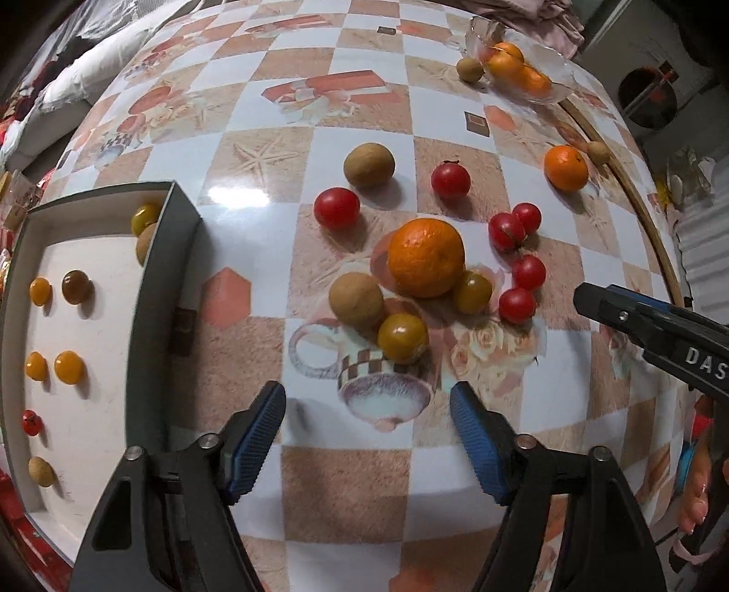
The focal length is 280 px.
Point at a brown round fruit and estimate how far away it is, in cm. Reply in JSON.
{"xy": [356, 298], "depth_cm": 11.8}
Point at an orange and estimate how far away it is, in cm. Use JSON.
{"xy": [426, 257], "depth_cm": 11.3}
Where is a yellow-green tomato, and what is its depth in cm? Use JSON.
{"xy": [474, 292], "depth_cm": 12.8}
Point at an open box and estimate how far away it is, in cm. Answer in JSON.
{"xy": [179, 255], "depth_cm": 12.3}
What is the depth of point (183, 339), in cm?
12.6
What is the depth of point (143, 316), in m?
0.096
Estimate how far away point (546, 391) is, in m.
0.141
